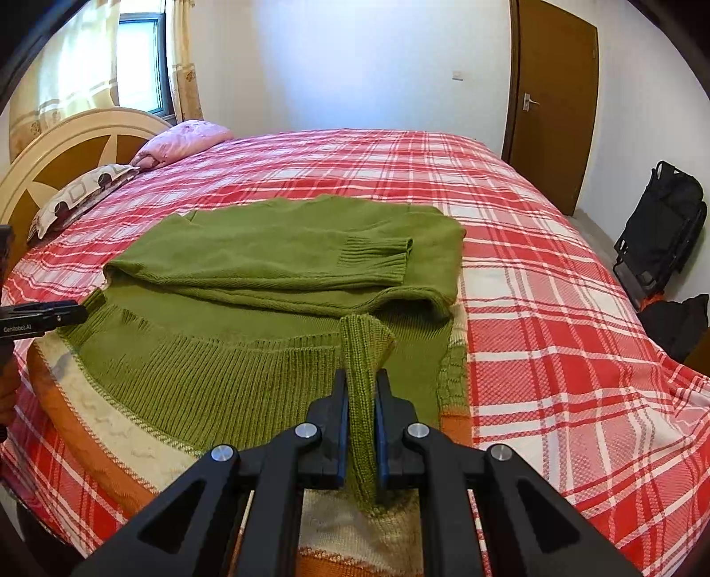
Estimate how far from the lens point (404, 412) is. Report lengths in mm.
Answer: Approximately 87 millimetres.
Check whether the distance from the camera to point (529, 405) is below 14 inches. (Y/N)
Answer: Y.
